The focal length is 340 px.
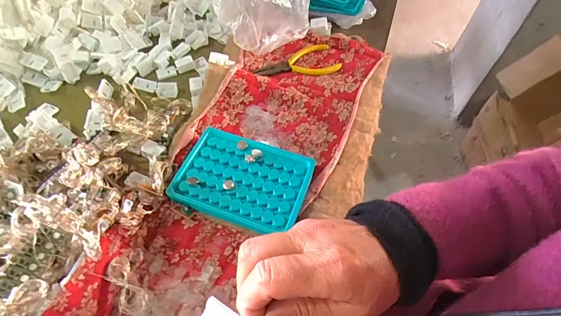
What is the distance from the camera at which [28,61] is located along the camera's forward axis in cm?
45.0

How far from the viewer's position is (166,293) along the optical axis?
12.12 inches

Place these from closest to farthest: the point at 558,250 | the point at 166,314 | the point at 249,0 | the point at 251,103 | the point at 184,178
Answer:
the point at 558,250 → the point at 166,314 → the point at 184,178 → the point at 249,0 → the point at 251,103

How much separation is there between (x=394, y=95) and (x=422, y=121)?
0.535 ft

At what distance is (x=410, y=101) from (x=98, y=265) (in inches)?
54.28

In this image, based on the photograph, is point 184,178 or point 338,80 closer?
point 184,178

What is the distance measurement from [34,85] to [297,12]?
368mm

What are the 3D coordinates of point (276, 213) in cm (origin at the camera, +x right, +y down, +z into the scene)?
(-0.4, 5.5, 34.1)

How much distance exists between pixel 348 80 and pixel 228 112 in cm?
17.3

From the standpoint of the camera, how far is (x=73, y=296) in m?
0.266

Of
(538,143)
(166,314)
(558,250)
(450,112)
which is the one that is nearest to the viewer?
(558,250)

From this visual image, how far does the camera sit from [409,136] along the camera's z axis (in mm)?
1347

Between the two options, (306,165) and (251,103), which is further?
(251,103)

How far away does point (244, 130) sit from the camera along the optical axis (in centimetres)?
42.0

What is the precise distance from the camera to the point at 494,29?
3.900ft

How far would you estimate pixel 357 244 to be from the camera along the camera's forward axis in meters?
0.225

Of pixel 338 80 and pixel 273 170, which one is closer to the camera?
pixel 273 170

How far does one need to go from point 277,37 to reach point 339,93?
0.392ft

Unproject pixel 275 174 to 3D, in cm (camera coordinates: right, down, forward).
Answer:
(-0.6, 1.8, 36.4)

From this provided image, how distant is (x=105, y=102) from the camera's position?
16.95 inches

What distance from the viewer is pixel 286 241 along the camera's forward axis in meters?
0.221

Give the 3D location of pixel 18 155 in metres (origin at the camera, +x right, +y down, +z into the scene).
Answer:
(-0.281, -0.002, 0.367)

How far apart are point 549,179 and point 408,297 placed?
17.1 cm
